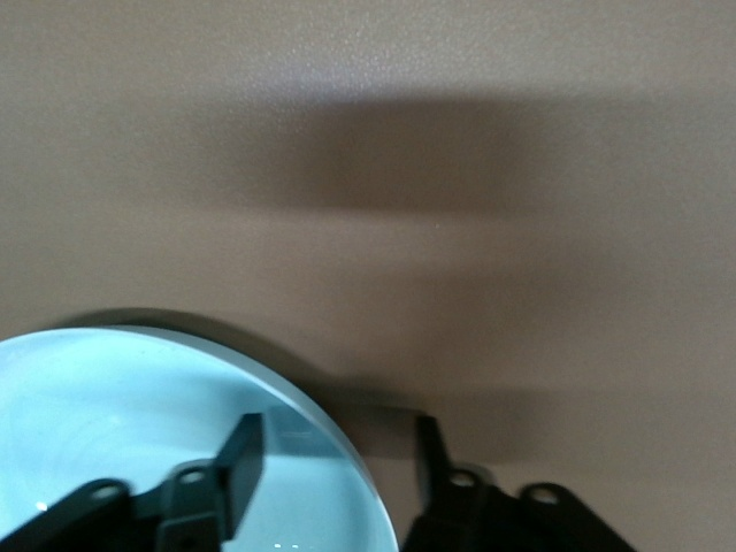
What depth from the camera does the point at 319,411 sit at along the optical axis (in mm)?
149

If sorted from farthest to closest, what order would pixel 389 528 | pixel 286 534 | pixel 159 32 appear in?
pixel 286 534, pixel 389 528, pixel 159 32

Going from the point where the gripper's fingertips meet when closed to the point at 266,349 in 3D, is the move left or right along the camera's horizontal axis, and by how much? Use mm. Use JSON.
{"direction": "left", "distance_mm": 25}

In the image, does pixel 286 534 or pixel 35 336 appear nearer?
pixel 35 336

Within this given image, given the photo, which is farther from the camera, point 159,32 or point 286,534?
point 286,534

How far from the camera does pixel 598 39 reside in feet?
0.37

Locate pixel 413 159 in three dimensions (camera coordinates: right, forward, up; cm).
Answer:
(1.2, 12.8, 3.4)

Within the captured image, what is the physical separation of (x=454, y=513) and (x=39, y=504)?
18.2 cm

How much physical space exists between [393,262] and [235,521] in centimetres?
8.9

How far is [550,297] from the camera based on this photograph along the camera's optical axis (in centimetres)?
13.7

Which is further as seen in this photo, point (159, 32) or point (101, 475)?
point (101, 475)

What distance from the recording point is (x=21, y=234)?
147 mm

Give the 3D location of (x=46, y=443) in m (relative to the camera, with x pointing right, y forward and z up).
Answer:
(-0.126, 0.171, -0.064)

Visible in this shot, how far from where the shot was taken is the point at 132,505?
11.0 centimetres

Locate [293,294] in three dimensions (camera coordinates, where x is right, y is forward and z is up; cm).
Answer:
(-2.5, 14.4, -0.6)

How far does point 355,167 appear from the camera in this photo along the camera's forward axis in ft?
0.43

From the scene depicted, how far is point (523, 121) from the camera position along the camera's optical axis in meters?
0.12

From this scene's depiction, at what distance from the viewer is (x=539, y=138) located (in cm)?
12.2

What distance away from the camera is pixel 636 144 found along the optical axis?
0.395ft

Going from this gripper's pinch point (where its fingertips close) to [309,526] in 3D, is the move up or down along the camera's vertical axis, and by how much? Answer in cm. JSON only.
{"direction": "down", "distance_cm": 3.6}

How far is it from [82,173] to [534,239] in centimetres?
14.1

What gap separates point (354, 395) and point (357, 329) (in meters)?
0.03

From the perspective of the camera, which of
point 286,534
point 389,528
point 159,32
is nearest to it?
point 159,32

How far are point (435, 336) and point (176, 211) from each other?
0.09 meters

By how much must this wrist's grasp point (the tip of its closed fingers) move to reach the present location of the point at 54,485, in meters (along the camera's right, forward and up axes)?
(-0.117, 0.015, -0.025)

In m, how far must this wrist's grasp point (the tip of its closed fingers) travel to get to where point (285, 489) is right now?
0.03

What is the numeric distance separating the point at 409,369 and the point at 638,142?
9.5 centimetres
